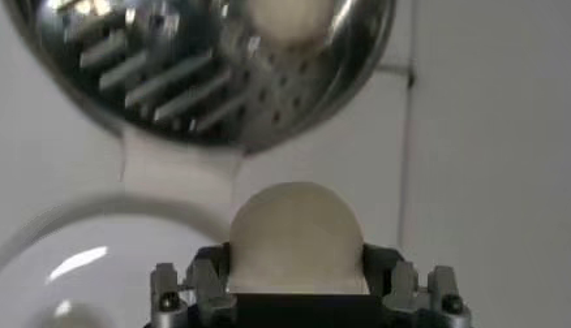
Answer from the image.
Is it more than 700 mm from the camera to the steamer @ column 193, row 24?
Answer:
no
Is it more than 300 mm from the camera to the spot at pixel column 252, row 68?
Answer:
yes
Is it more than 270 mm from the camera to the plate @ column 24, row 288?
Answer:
yes
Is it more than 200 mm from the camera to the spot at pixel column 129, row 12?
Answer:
yes
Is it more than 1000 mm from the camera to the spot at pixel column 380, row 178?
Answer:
no
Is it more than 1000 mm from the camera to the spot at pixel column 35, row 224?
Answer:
no
